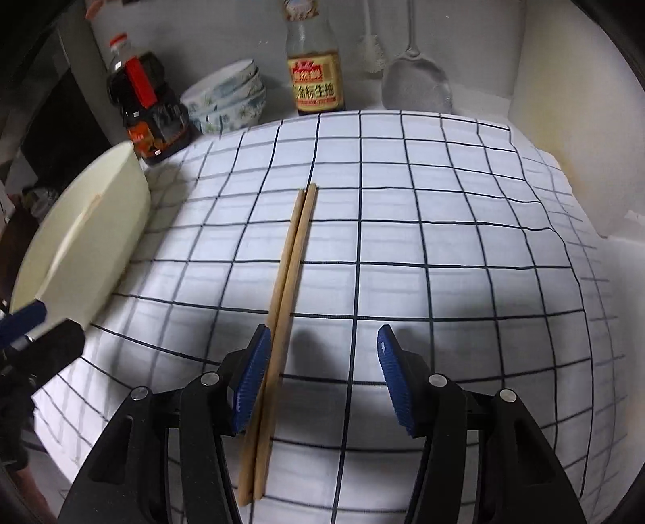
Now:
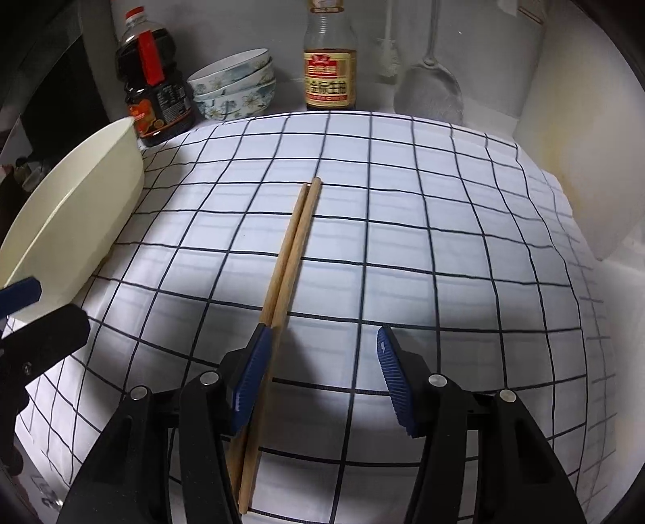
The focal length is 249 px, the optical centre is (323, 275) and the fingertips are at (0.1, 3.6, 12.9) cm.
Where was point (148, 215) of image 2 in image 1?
[157, 233]
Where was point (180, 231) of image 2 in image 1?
[189, 245]
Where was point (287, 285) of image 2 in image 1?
[289, 289]
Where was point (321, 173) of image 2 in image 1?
[315, 177]
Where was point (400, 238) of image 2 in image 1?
[393, 234]
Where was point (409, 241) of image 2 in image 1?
[402, 236]
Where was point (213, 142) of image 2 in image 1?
[211, 157]
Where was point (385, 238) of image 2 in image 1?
[379, 236]
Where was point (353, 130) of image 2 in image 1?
[343, 131]
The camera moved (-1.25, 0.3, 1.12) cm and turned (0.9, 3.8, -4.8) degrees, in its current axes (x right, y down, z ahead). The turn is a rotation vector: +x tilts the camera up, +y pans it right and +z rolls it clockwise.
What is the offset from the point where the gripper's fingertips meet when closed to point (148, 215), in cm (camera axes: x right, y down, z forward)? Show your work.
Match in image 1: (157, 233)
Lens distortion: too large to triangulate
Estimated depth ≈ 19.4 cm
Right of the camera ≈ -17.3 cm
Down from the camera ≈ -5.9 cm
Offset = (right, down, depth) − fingertips = (-17.3, -5.9, 19.4) − (0.1, 3.6, 12.9) = (-17.4, -9.5, 6.5) cm
Is that point where the fingertips would close? no
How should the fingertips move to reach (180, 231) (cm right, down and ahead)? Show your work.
Match in image 1: (189, 245)
Lens distortion: too large to triangulate
Estimated depth ≈ 18.0 cm
Right of the camera ≈ -11.9 cm
Down from the camera ≈ -3.7 cm
Offset = (right, down, depth) − fingertips = (-11.9, -3.7, 18.0) − (0.1, 3.6, 12.9) = (-12.0, -7.3, 5.1) cm
Is that point where the fingertips would close? no
